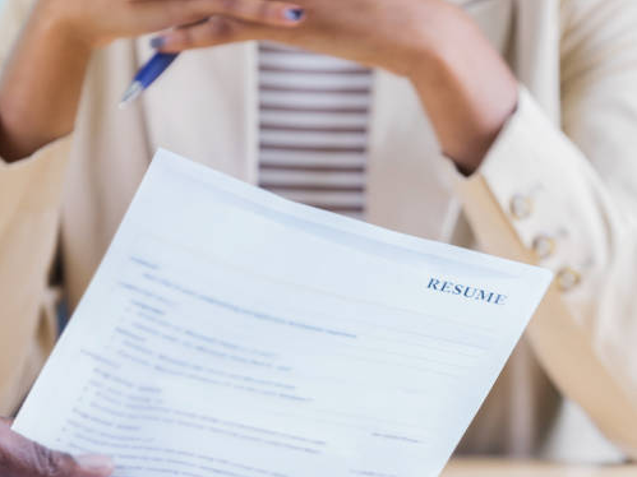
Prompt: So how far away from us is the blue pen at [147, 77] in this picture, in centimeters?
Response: The depth is 105.0cm.

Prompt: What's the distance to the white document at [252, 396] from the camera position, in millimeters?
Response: The camera is 777mm from the white document at [252, 396].

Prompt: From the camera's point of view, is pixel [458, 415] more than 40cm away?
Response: Yes.

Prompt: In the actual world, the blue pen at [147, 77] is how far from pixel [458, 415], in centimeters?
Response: I get 39.3cm.

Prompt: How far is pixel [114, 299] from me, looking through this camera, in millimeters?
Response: About 795mm from the camera.

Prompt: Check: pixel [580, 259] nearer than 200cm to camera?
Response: Yes.

